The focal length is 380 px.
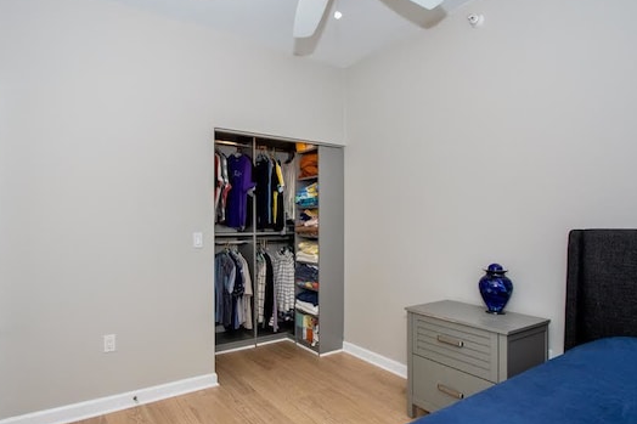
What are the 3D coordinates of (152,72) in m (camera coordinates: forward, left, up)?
(2.62, 1.17, 0.98)

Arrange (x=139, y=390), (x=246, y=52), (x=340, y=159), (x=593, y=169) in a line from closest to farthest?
(x=593, y=169), (x=139, y=390), (x=246, y=52), (x=340, y=159)

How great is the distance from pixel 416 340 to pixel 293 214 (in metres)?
1.83

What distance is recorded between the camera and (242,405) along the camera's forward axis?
250 cm

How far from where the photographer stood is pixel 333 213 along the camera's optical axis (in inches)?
141

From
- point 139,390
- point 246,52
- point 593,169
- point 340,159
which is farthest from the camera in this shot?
point 340,159

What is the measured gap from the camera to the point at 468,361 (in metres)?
2.17

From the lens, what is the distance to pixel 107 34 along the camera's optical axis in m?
2.46

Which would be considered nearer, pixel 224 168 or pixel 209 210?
pixel 209 210

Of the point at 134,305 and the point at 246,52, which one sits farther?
the point at 246,52

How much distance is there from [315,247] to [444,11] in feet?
7.01

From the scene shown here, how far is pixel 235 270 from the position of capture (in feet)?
11.3

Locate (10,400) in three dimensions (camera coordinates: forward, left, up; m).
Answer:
(2.08, 1.81, -1.11)

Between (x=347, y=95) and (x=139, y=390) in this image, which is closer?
(x=139, y=390)

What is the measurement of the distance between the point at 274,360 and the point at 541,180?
2.49m

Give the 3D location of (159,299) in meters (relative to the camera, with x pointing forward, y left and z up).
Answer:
(2.61, 1.13, -0.62)

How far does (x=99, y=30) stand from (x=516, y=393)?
297 centimetres

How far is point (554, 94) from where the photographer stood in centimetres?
225

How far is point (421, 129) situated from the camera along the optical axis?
298cm

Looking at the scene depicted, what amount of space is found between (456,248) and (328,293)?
129 centimetres

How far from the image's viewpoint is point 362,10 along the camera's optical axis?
2.71m

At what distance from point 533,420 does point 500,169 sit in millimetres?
1744

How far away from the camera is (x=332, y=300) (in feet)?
11.7
